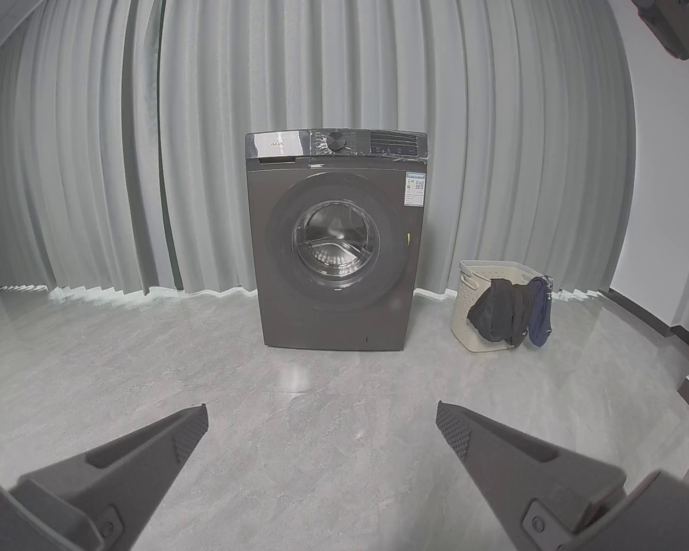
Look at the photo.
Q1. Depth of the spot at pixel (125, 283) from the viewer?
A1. 1.227 m

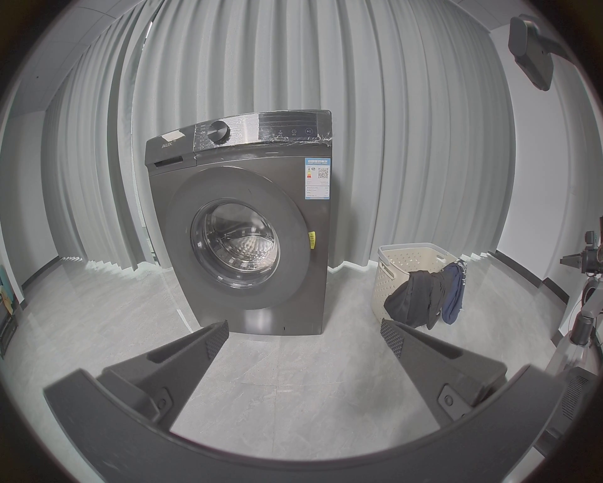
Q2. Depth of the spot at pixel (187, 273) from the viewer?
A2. 0.506 m

